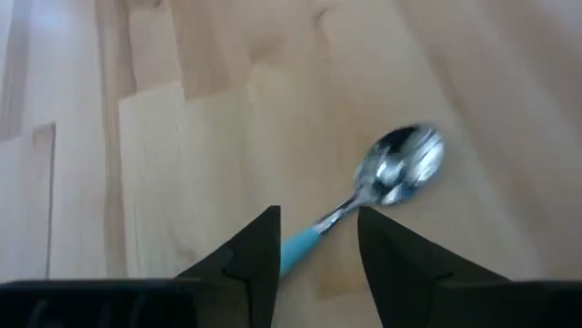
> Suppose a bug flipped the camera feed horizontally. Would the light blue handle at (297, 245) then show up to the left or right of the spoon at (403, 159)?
right
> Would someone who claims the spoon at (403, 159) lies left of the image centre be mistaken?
yes
